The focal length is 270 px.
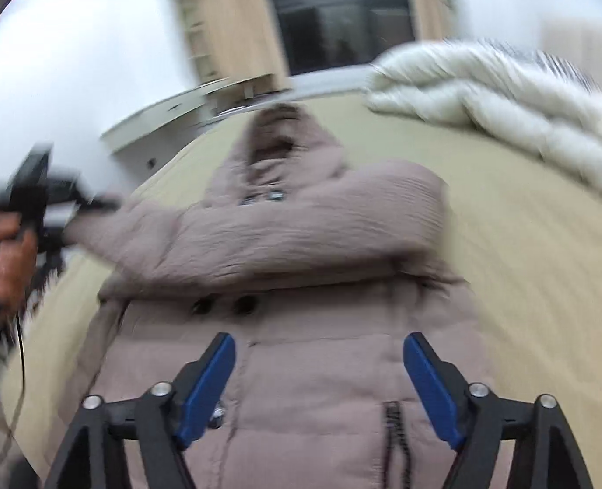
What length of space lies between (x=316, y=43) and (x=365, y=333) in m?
3.06

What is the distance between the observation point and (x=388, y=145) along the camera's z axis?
21.78 inches

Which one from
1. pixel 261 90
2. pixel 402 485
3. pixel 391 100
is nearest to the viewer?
pixel 402 485

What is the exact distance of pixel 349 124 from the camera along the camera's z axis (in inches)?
29.58

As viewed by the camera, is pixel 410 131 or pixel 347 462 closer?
pixel 347 462

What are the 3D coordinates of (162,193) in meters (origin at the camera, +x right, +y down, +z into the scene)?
(-0.380, -0.143, 0.664)

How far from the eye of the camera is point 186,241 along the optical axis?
24.9 cm

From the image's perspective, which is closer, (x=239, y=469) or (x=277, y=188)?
(x=239, y=469)

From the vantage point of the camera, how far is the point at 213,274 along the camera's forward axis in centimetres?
22.6

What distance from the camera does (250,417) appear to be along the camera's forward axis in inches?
6.32

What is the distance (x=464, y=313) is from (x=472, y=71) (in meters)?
0.64

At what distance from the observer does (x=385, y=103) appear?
776 millimetres

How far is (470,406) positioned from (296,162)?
42.6 centimetres

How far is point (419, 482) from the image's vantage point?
3.94 inches

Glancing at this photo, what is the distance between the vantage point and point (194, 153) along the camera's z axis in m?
0.92

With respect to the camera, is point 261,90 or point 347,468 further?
point 261,90

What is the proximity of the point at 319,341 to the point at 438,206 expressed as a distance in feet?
0.53

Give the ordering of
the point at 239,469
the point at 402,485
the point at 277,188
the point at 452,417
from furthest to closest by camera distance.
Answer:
the point at 277,188 > the point at 239,469 > the point at 402,485 > the point at 452,417

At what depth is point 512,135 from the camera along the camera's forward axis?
16.83 inches

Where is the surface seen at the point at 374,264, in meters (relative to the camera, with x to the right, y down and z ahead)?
(0.062, 0.017, 0.222)

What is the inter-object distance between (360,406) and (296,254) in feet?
0.42

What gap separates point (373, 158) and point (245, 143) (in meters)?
0.26

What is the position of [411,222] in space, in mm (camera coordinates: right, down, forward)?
(93, -19, 215)
